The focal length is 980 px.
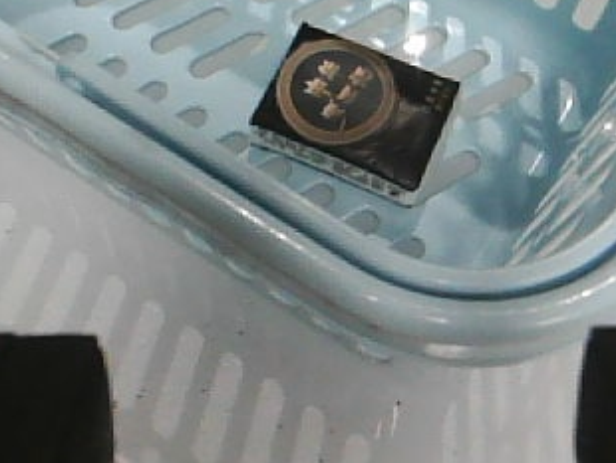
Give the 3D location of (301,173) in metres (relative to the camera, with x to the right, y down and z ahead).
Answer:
(-0.003, -0.024, 0.410)

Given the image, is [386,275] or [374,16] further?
[374,16]

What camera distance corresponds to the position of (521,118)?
422mm

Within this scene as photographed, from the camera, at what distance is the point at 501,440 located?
384 mm

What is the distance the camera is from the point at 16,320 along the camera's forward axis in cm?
39.9

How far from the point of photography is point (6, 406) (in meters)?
0.101

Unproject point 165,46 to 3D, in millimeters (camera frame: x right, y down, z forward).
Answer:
(-64, -82, 432)

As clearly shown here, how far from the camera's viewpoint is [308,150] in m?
0.393

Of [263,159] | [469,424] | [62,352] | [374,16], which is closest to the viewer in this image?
[62,352]

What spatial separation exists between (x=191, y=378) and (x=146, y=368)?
0.061ft

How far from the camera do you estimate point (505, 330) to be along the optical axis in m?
0.207

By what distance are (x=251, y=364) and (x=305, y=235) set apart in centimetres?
18.7

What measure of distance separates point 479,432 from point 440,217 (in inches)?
3.37

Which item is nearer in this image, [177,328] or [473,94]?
[177,328]

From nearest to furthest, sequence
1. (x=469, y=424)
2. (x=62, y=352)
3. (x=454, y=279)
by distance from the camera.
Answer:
(x=62, y=352) < (x=454, y=279) < (x=469, y=424)

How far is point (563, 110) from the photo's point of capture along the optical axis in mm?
424

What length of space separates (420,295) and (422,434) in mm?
188

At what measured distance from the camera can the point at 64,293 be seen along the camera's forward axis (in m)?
0.403

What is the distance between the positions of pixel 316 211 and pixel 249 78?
0.222 metres

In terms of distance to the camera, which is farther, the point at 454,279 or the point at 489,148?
the point at 489,148

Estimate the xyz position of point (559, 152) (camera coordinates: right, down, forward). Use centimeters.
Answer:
(10.7, -3.4, 41.4)

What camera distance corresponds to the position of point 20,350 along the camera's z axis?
110mm
